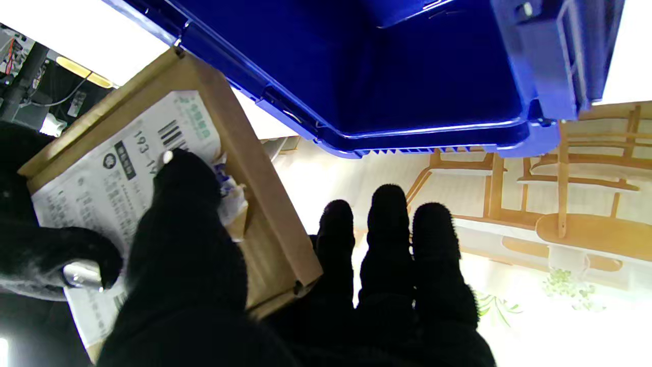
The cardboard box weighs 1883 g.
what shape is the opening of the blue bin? It's roughly rectangular with rounded corners.
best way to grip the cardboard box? By its sides, without crushing it.
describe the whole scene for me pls Black gripper fingers are around a brown cardboard box with a white printed label, next to an empty-looking blue plastic bin. Wooden chairs and some green plants are in the bright background, and the view looks rotated sideways.
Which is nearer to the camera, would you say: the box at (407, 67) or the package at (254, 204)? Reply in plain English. The nearer one is the package.
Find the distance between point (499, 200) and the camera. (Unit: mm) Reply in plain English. That's 500 millimetres.
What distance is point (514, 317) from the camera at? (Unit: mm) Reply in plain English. Roughly 417 millimetres.
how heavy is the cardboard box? The cardboard box weighs 1883 g.
